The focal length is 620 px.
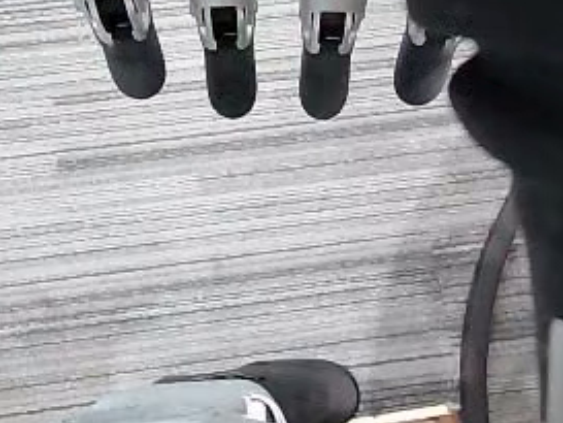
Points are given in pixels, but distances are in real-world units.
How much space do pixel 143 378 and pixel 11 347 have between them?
0.411 feet

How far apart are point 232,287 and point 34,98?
28.2 centimetres

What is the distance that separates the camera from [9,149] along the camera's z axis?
63.1 centimetres

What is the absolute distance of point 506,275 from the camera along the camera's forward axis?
58.8 centimetres

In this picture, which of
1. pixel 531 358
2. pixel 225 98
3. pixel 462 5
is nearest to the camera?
pixel 462 5

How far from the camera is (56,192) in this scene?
24.26 inches

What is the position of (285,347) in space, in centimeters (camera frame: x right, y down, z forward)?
(0.4, 12.6, 56.7)

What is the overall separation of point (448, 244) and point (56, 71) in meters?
0.431

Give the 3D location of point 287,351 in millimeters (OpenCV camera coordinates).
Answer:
(6, 129, 565)

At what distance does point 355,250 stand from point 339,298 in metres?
0.049

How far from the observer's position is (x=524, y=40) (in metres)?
0.059

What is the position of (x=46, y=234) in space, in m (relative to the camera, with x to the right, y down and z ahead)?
(-0.225, 0.023, 0.603)

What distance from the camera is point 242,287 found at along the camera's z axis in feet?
1.918

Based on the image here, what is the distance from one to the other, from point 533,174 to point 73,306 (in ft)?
1.867

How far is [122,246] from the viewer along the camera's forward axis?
0.599 meters

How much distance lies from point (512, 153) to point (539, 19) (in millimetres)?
15

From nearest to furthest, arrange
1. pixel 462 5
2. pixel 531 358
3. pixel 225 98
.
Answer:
pixel 462 5
pixel 225 98
pixel 531 358

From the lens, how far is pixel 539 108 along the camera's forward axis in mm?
62

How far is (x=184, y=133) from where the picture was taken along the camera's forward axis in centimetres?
63.5

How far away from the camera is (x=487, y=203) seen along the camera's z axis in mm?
611

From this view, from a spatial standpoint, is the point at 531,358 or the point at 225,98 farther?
the point at 531,358

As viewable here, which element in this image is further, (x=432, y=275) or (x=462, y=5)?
(x=432, y=275)
